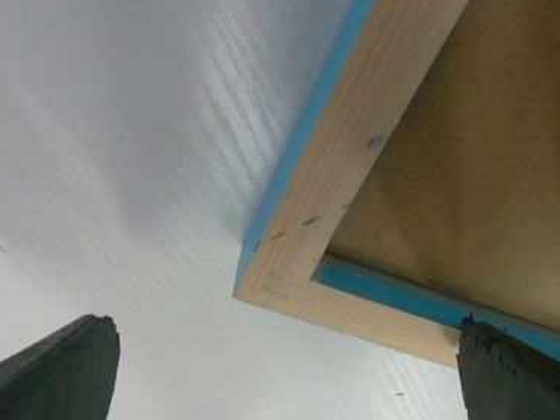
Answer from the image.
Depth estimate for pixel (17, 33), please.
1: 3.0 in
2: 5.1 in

2

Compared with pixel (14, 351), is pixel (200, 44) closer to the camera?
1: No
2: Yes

2

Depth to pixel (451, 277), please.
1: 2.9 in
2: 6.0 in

2

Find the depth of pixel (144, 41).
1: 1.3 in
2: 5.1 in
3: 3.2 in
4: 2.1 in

2

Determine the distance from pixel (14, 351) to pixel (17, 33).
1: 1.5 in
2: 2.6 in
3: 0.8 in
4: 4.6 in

4

